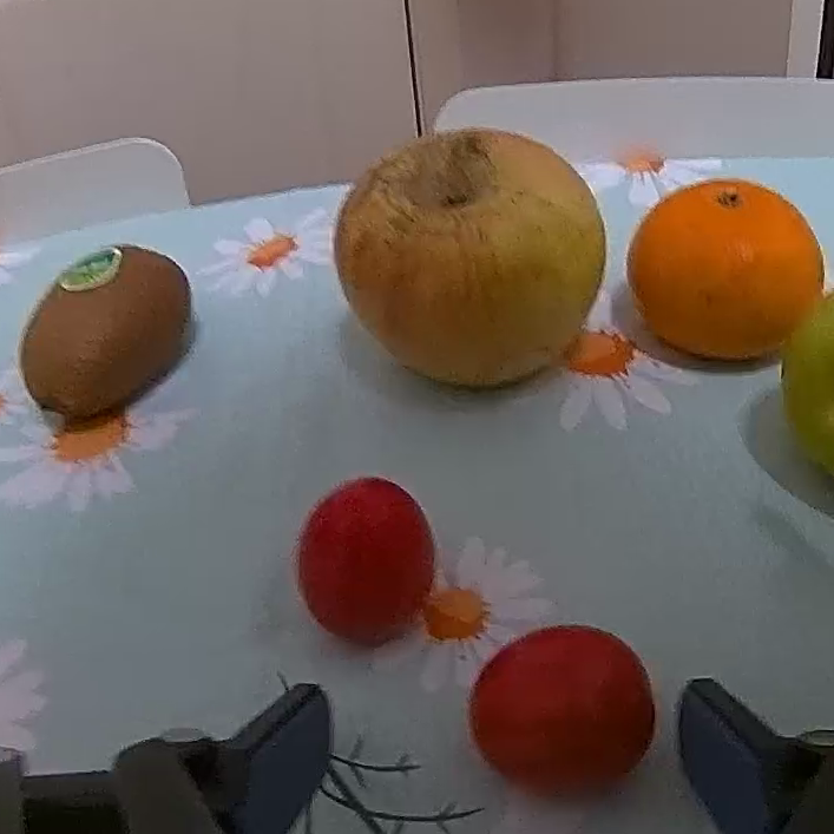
**Which half of the picture (left or right) would you mask so that the brown fruit located at x=105, y=332 disappears?
(A) right (B) left**
B

**To push the small red fruit located at x=368, y=550 away from the brown fruit located at x=105, y=332, should I put my hand on the left or right side of the small red fruit located at x=368, y=550, as seen from the camera?
(A) right (B) left**
B

**Going left to right through the image, is the large orange located at x=722, y=262 the first of the small red fruit located at x=368, y=550 and the large orange located at x=722, y=262 you would count?
(A) no (B) yes**
A

**Using screen coordinates where y increases downward, is the dy needed to move a cursor from the small red fruit located at x=368, y=550 to the brown fruit located at x=105, y=332 positive or negative?
(A) positive (B) negative**
B

**If I push the large orange located at x=722, y=262 from its left side, will it move toward the centre or away from the centre of the photo?
(A) toward the centre (B) away from the centre**
B

